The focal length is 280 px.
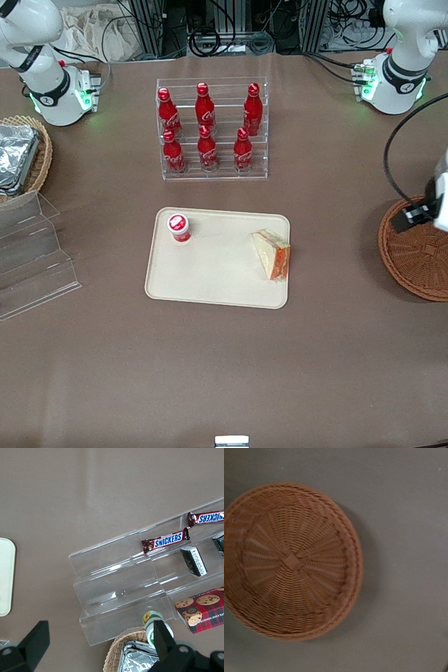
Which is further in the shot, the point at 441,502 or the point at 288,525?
the point at 288,525

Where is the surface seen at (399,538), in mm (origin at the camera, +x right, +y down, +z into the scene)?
(122, -42, 523)

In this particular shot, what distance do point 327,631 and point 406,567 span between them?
0.192m

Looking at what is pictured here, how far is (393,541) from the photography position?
0.526 meters

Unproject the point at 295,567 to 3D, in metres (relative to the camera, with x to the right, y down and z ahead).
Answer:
(-0.078, 0.015, 0.570)

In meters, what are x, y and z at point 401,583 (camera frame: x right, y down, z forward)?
(0.128, 0.046, 0.531)

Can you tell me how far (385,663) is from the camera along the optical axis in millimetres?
555

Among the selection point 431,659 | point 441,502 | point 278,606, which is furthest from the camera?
point 278,606

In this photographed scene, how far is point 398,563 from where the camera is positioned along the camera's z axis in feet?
1.733

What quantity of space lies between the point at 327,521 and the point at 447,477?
0.780 ft

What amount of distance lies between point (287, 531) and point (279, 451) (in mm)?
157

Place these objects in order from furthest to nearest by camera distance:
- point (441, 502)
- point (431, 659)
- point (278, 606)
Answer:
point (278, 606) > point (431, 659) > point (441, 502)

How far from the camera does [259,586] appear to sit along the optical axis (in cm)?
58.9

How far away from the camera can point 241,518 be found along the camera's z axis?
1.825ft

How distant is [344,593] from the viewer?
0.534 metres

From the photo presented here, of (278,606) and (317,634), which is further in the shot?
(278,606)

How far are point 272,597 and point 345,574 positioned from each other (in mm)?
160

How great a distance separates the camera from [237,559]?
58.5 cm

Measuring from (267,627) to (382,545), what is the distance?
273mm

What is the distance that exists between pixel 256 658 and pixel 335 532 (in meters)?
0.326

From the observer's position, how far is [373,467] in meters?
0.523

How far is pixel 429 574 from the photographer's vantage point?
0.515 m

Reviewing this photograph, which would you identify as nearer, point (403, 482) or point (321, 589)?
point (403, 482)
